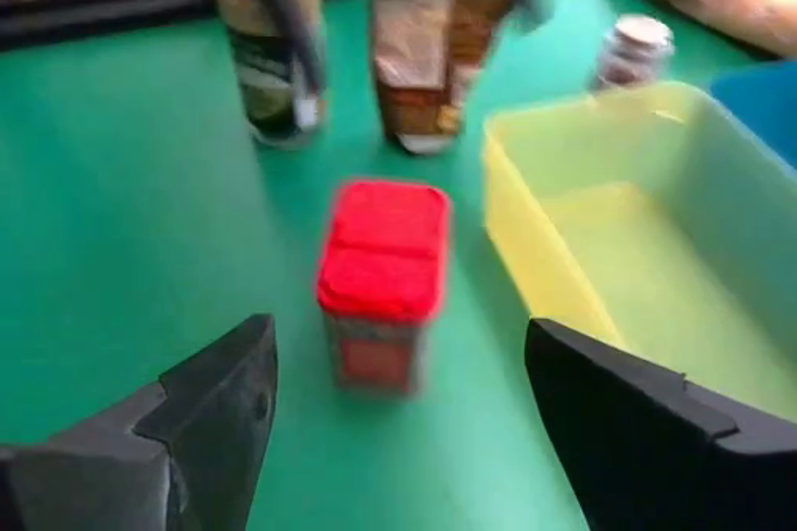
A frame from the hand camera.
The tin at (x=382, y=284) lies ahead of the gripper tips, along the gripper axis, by 67 millimeters.
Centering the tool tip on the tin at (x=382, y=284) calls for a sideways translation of 3 millimeters left.
